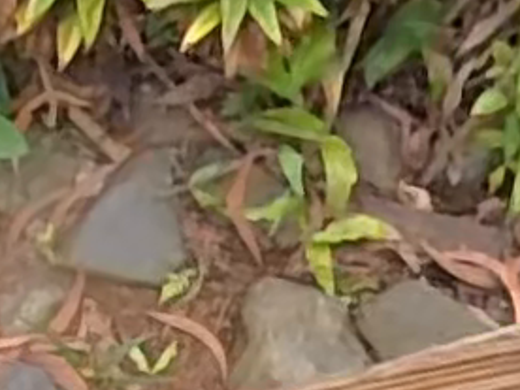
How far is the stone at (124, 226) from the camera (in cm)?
121.5
